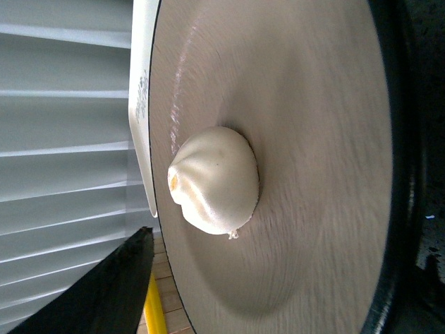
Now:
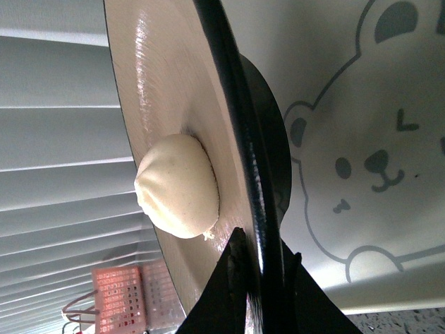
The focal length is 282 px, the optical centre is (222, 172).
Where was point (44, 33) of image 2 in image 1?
[37, 29]
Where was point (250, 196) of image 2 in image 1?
on the gripper
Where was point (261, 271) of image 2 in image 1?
on the gripper
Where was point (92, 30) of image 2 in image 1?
[69, 27]
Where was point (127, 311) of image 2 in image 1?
hidden
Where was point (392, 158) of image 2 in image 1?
out of view
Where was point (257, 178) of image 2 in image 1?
moved
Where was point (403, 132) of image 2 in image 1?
out of view
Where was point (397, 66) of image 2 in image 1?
out of view
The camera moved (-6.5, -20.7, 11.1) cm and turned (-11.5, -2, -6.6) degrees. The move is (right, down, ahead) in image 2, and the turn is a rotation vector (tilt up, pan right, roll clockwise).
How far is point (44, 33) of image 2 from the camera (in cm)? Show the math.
Same point in image 1: (37, 29)
Lens distortion: small
Corrected for the turn = (37, 29) rotated by (11.5, 2, 6.6) degrees = (49, -71)
Parallax in y = -71 - 33 = -104 px
Pixels from centre = -71 - 172 = -243 px
Depth = (focal length * move down - pixels from centre * move ahead) / parallax = (282 * (-20.7) - (-243) * 11.1) / (-104) = (-5837.4 - (-2697.3)) / (-104) = -3140.1 / (-104) = 30.2 cm
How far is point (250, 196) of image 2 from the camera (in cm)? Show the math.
Same point in image 1: it moves with the camera, so can't triangulate
Depth ~ 6.0 cm
